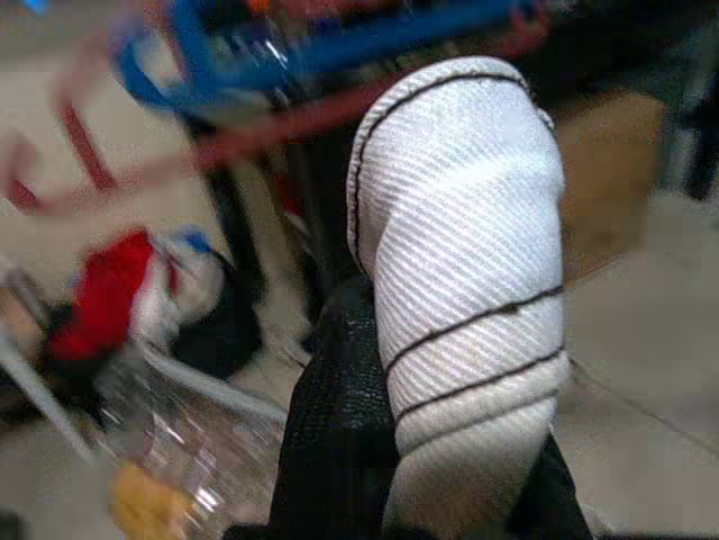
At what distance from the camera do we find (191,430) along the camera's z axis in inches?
34.18

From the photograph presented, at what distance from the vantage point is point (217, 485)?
806mm

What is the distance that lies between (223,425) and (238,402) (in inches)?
4.30

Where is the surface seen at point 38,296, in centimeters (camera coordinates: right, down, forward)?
(-84.7, 6.9, 118.3)

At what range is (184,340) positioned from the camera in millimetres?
1076

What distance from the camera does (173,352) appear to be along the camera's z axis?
3.500 ft

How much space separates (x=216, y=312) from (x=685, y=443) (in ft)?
3.353

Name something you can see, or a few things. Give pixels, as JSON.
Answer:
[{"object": "white cloth", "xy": [471, 280]}]

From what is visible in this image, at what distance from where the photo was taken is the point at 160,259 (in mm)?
1122

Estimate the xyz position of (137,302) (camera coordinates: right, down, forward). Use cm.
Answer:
(-51.6, 7.3, 103.9)

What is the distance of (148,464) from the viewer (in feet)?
2.783

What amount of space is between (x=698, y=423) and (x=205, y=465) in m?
0.937

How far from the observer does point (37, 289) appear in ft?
3.891

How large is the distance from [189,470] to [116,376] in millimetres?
225

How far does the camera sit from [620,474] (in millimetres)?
840
